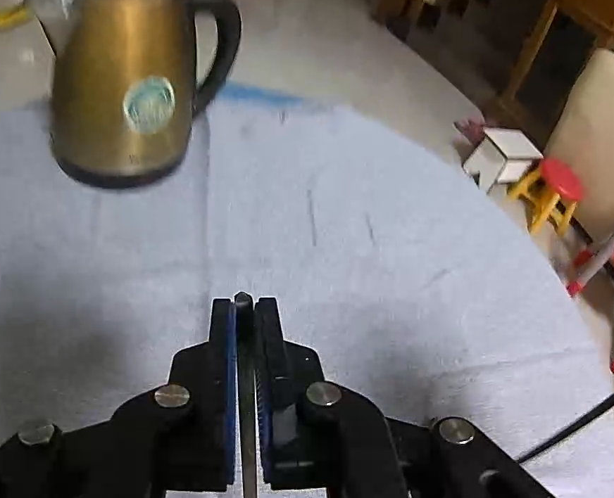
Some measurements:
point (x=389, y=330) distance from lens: 39 cm
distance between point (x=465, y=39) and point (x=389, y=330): 280 cm
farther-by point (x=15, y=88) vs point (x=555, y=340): 88 cm
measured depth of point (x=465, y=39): 256 cm
